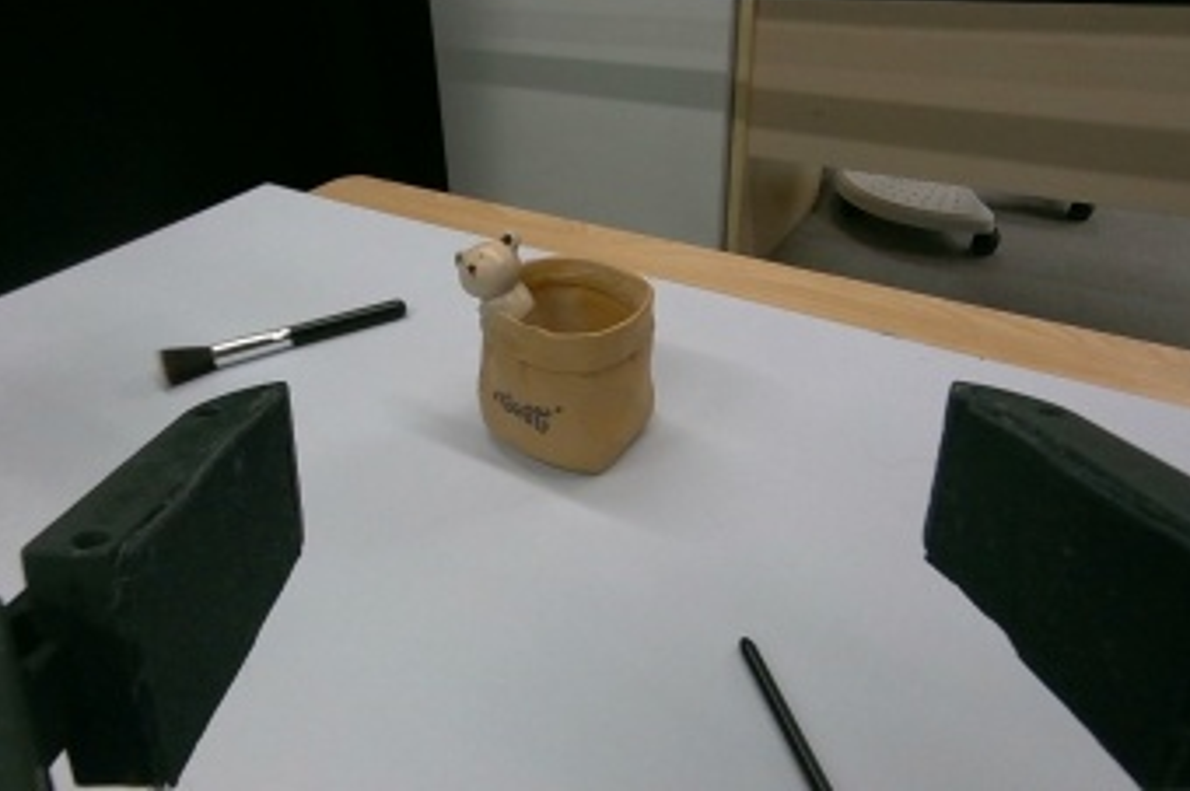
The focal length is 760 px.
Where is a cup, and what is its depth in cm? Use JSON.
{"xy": [568, 369], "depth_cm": 31.8}
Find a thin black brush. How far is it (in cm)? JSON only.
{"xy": [785, 708], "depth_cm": 24.8}
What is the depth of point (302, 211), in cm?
65.0
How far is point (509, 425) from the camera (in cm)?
35.5
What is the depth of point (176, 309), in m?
0.516
